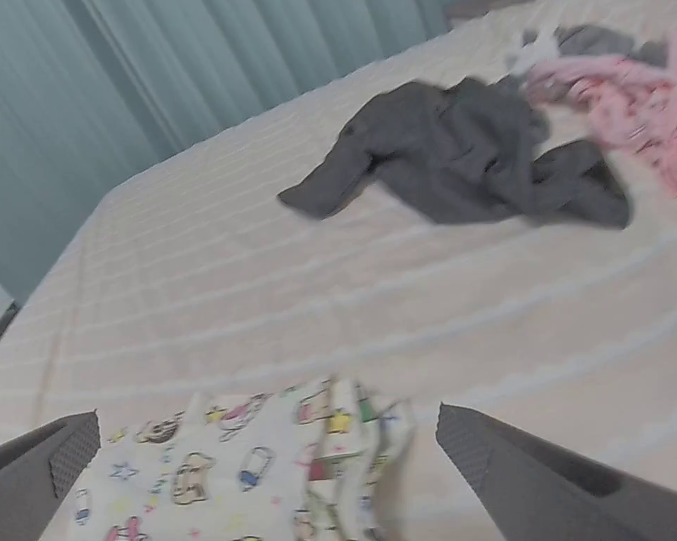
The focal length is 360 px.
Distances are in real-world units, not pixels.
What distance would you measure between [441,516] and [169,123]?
1.641 m

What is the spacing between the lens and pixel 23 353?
0.597 m

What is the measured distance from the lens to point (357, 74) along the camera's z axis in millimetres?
1132

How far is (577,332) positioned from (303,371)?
0.860 ft

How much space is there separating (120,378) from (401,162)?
0.517 m

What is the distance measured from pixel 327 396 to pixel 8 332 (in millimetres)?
958

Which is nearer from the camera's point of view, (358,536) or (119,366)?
(358,536)

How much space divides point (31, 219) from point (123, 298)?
5.309 ft

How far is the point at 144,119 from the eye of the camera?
4.489ft

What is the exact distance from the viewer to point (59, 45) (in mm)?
1070

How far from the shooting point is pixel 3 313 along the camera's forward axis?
5.557 ft

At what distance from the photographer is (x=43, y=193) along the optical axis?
1.475m

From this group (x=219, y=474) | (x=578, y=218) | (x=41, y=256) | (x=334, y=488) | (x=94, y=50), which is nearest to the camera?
(x=334, y=488)

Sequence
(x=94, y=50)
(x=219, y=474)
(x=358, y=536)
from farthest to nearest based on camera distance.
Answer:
1. (x=94, y=50)
2. (x=219, y=474)
3. (x=358, y=536)

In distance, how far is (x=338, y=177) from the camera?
1.853ft

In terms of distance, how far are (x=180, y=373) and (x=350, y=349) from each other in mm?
222

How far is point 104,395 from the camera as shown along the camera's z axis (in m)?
0.435

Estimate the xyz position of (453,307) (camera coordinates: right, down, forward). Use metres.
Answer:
(0.117, 0.038, 0.372)

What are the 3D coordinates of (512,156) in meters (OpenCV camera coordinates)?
(0.202, -0.123, 0.392)

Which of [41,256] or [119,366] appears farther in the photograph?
[41,256]

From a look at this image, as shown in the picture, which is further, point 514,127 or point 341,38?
point 341,38

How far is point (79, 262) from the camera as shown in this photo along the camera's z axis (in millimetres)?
852

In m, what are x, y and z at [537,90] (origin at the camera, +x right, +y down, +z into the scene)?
(0.340, -0.283, 0.534)
